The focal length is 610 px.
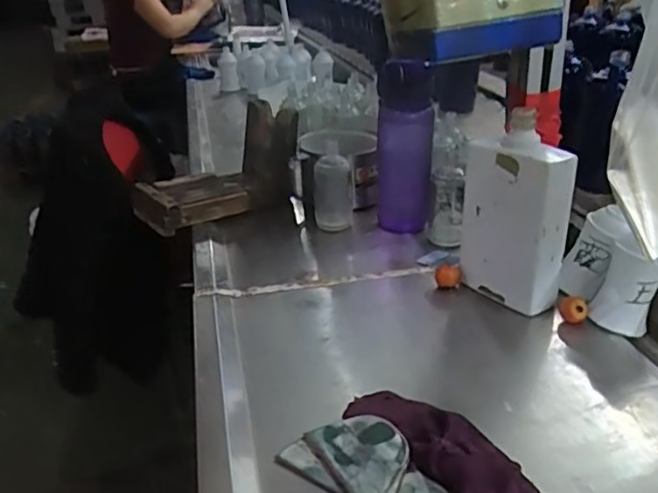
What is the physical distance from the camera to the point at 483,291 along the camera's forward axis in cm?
69.0

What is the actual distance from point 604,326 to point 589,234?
99 mm

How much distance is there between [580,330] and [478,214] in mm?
161

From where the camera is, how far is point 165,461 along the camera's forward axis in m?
1.179

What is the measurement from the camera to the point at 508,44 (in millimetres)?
604

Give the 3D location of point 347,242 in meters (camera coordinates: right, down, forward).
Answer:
(0.027, -0.006, 0.868)

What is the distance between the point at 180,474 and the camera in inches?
45.10

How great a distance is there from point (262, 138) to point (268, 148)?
21 mm

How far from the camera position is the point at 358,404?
0.522m

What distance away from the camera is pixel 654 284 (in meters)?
0.611

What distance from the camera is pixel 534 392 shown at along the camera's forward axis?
0.547m

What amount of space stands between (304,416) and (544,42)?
1.439ft

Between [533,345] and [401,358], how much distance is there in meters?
0.135

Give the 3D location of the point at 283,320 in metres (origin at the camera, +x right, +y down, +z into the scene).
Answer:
(-0.049, 0.080, 0.665)

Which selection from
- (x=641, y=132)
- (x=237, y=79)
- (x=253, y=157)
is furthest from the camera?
(x=237, y=79)

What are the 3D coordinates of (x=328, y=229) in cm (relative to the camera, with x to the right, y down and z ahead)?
(-0.1, -2.4, 87.2)

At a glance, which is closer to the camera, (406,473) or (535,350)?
(406,473)

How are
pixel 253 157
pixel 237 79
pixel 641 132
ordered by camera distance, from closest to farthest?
pixel 641 132, pixel 253 157, pixel 237 79

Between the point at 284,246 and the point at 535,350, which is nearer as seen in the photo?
the point at 535,350

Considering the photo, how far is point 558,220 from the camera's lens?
0.620m

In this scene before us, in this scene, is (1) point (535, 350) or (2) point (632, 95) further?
(1) point (535, 350)

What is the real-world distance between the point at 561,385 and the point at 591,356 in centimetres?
10.0

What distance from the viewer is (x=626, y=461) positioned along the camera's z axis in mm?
472
